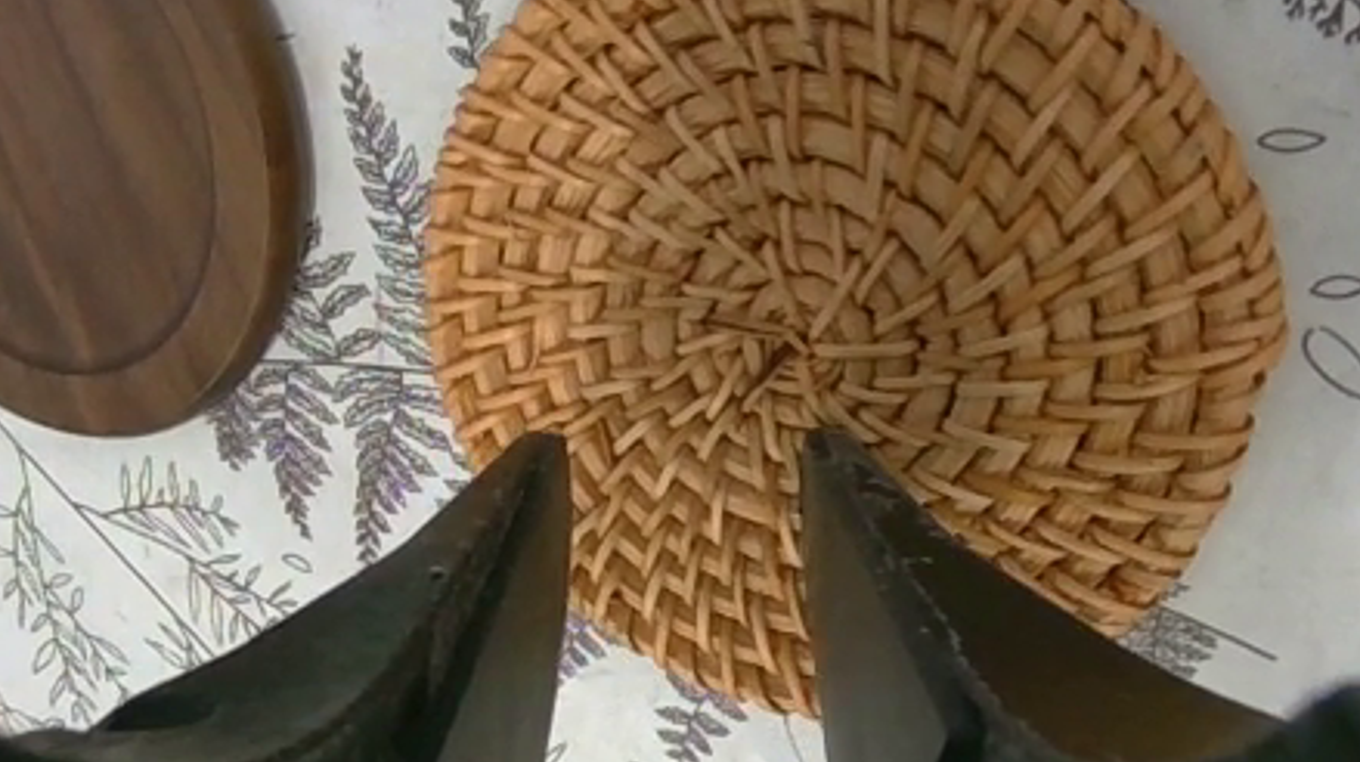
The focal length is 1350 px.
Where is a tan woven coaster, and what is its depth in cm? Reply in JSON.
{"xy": [847, 190], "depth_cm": 14.3}
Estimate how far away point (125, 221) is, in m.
0.186
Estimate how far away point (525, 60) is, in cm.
15.1
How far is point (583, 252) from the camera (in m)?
0.154
